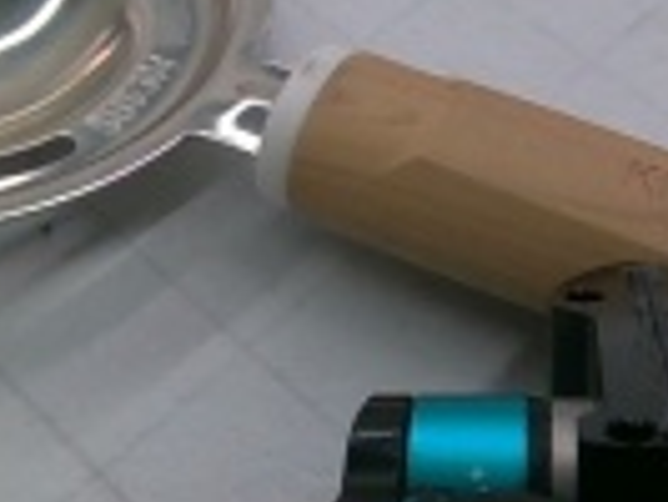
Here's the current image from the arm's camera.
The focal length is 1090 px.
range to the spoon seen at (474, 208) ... 112 millimeters
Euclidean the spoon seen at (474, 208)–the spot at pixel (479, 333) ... 16 millimeters
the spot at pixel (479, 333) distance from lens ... 120 millimeters
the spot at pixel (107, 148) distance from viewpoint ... 134 millimeters
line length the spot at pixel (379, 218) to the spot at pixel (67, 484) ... 41 millimeters
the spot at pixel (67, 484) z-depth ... 115 millimeters
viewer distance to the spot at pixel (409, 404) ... 83 millimeters
